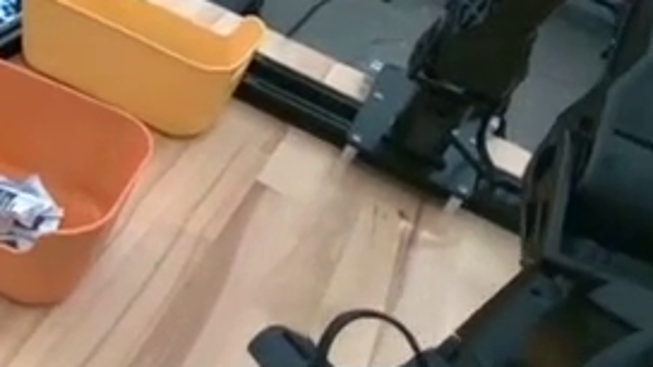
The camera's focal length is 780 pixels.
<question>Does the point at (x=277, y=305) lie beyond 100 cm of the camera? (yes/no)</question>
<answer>no</answer>
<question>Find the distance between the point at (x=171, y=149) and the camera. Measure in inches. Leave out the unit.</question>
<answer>26.0</answer>
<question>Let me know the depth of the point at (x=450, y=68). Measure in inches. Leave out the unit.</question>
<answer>28.3</answer>
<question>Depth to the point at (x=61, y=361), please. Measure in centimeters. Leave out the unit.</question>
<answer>43.4</answer>
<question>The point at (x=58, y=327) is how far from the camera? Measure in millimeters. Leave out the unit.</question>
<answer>453</answer>
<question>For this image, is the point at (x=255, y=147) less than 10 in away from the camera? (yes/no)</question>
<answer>no</answer>
